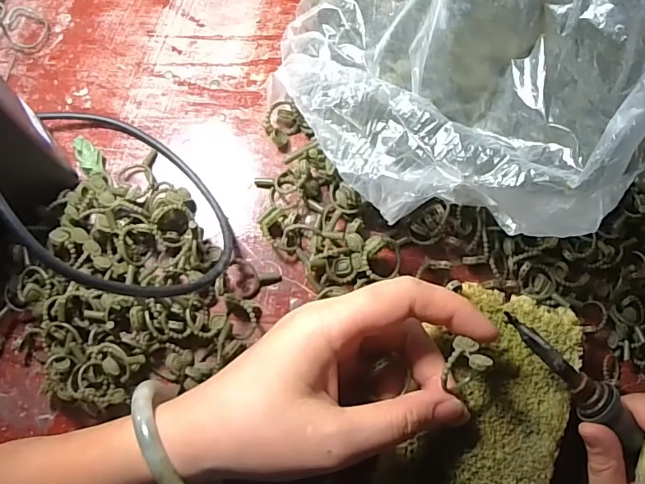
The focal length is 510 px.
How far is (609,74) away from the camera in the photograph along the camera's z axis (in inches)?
7.73

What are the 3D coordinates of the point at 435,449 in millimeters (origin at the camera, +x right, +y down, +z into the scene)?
(53, 103, 229)

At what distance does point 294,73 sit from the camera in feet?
0.858

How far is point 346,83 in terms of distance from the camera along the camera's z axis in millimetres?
227

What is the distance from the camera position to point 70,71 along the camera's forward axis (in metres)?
0.319

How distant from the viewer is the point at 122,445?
7.88 inches

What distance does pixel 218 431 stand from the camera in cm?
18.5

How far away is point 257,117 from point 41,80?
0.169m

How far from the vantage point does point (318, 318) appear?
201 mm

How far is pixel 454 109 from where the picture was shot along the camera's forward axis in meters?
0.248

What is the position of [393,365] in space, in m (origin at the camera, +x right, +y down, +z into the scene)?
(0.033, 0.060, 0.237)

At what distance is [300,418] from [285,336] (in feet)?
0.109

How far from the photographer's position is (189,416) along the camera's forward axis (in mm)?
193

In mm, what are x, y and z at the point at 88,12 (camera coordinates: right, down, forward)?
(-184, -169, 330)

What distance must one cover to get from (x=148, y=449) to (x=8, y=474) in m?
0.095
